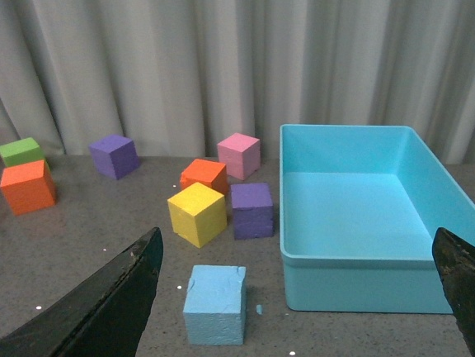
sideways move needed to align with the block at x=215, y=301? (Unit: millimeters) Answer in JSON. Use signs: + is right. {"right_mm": -59}
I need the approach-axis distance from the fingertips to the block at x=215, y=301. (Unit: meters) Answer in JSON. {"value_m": 0.147}
